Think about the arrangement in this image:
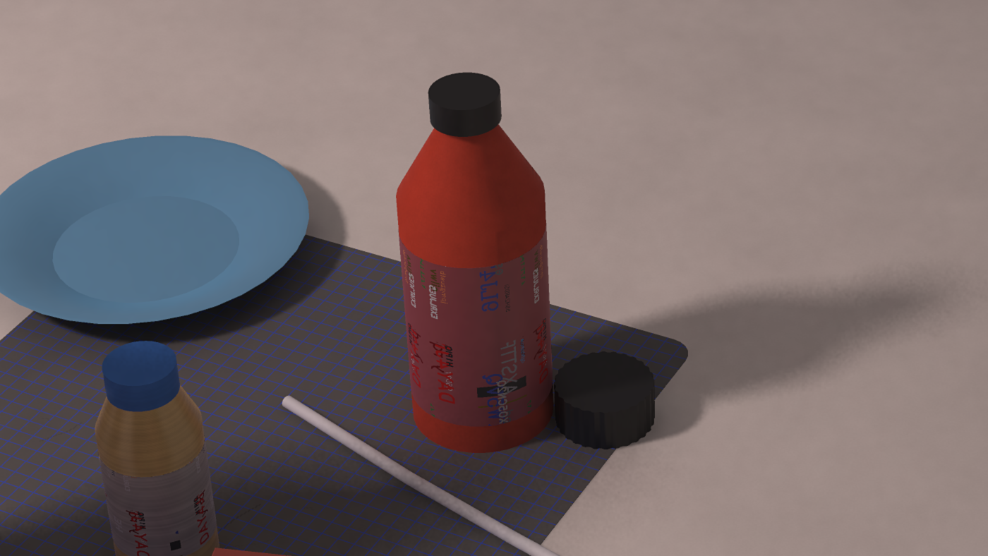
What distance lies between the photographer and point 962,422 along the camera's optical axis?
3.885 ft

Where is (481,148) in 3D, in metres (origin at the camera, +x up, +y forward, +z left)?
(0.054, 1.111, 0.005)

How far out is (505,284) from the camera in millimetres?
1132

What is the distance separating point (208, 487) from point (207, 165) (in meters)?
0.290

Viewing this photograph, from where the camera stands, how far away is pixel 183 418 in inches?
42.62

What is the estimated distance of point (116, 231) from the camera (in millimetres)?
1330

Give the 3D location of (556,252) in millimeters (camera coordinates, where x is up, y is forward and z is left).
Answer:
(13, 1305, -30)

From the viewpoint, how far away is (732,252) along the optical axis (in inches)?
51.11

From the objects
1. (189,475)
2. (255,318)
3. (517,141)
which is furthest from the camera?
(517,141)

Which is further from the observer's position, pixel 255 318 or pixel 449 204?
pixel 255 318

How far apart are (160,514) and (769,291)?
13.11 inches

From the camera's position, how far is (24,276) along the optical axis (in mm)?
1287

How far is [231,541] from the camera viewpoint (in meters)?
1.140

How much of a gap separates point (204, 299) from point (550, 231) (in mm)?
178

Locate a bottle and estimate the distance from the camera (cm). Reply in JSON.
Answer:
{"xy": [475, 276], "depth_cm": 112.6}

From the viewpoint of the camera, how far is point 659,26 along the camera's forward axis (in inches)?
58.20

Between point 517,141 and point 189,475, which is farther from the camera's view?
point 517,141

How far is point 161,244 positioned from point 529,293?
0.823ft
